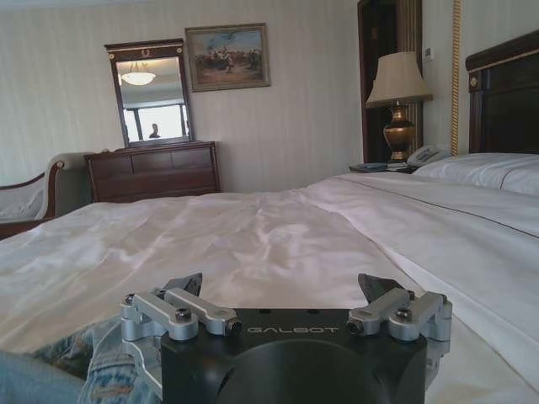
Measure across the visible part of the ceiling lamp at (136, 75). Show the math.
Real size ≈ 21.5 cm
Edges: (130, 71), (148, 84)
Size in the image = √((148 − 130)² + (84 − 71)²) = 22 px
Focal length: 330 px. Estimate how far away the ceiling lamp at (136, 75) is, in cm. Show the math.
Depth = focal length × real size ÷ size in the image = 330 × 21.5 ÷ 22 = 322.5 cm
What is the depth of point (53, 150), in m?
3.314
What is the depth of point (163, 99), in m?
3.294
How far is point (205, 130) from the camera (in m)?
3.421
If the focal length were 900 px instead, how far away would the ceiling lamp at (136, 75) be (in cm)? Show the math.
Depth = focal length × real size ÷ size in the image = 900 × 21.5 ÷ 22 = 879.5 cm
